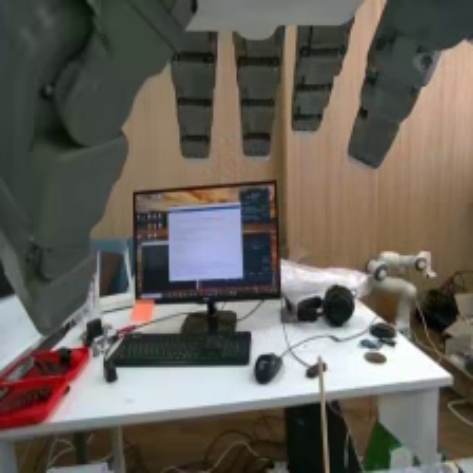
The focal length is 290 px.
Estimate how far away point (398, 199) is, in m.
2.682
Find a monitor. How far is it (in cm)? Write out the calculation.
Location: (216, 243)
Opposite edges: (137, 259), (278, 254)
Size in the image = √((278 − 137)² + (259 − 254)²) = 141 px
True size ≈ 51.6 cm
Distance from the camera = focal length × true size / size in the image = 290 × 51.6 / 141 = 106.1 cm
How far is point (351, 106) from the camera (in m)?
2.523
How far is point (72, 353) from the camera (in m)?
0.879
